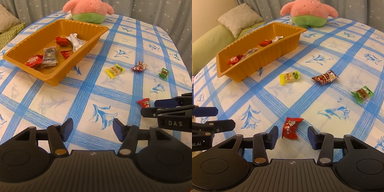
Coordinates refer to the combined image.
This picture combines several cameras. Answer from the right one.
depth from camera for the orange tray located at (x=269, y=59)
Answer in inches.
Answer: Around 11.7 inches
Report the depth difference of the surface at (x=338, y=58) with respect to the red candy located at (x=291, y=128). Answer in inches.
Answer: Around 3.8 inches
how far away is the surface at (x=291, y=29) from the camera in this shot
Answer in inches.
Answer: Around 12.5 inches
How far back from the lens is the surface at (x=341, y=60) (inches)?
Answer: Around 10.0 inches
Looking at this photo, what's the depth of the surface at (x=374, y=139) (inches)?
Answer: Around 5.1 inches
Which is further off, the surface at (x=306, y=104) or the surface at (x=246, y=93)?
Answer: The surface at (x=246, y=93)
